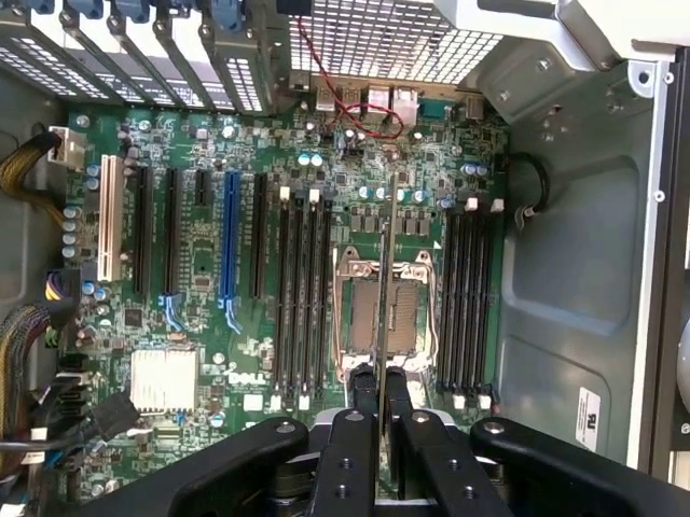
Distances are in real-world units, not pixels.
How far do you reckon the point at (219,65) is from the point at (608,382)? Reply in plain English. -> The straight-line distance between the point at (219,65) and the point at (608,382) is 25.4cm.
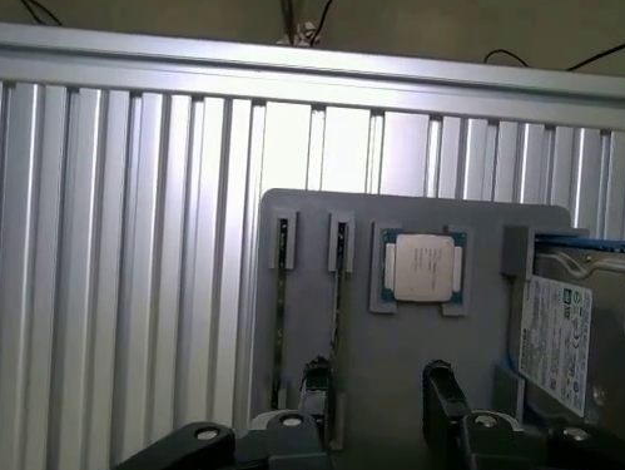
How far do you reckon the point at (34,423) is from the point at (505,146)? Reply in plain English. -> The straight-line distance between the point at (34,423) and the point at (505,146) is 35.8cm.
